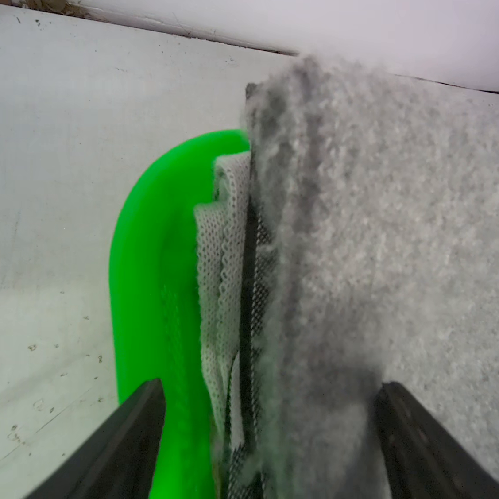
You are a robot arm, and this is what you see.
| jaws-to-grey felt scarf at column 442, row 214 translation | right: 56 mm, up: 47 mm, forward: 30 mm |
